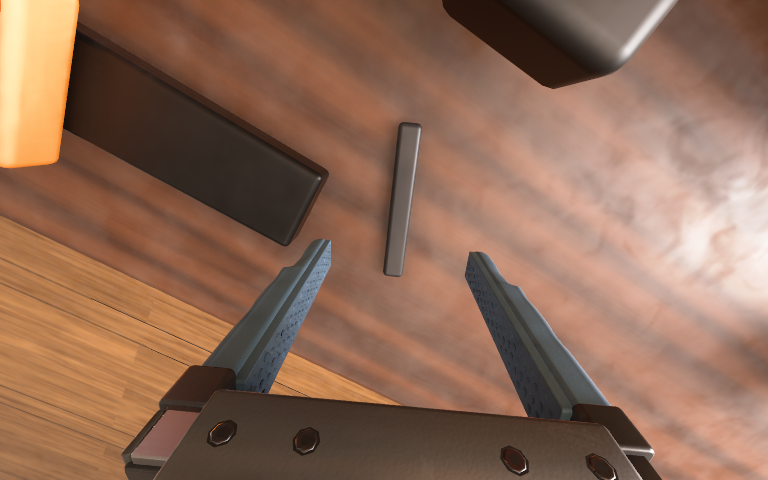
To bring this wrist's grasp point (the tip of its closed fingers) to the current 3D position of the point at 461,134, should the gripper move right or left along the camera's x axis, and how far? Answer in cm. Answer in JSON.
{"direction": "right", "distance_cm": 5.1}

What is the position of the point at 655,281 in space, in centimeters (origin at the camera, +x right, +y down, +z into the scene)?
(24.5, 3.7, 25.3)

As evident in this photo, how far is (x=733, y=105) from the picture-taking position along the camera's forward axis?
0.200 metres

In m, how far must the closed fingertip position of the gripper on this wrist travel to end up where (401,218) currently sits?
0.070

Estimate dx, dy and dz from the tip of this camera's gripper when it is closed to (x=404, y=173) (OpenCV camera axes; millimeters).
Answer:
(7, -63, 50)

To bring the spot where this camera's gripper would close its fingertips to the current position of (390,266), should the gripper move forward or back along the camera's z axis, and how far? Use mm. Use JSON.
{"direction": "forward", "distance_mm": 80}

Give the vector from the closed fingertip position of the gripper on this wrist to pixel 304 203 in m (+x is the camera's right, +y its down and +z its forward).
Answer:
(-0.061, -0.035, 0.017)

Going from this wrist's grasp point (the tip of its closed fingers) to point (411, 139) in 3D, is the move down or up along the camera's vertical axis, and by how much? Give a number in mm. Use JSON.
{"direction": "up", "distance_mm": 86}

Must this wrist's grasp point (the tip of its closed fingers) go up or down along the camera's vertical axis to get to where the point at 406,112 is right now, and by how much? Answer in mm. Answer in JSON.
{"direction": "up", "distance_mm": 107}

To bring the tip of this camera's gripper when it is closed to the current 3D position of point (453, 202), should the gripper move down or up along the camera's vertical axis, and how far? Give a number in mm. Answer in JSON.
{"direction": "up", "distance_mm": 42}

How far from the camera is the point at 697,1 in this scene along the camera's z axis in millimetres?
179

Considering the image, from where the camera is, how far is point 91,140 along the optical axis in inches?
6.91

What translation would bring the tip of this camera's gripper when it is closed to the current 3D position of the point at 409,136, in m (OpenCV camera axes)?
(0.010, -0.088, 0.040)

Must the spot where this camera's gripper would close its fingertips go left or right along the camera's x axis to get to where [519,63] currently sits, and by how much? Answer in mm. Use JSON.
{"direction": "right", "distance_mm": 59}

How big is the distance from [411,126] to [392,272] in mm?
121

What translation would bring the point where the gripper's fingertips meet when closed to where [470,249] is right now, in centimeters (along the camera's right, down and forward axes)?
(6.8, -0.2, 8.2)

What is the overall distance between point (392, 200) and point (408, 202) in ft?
0.043

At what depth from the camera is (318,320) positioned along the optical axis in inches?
11.24

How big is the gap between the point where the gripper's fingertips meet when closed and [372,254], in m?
0.090
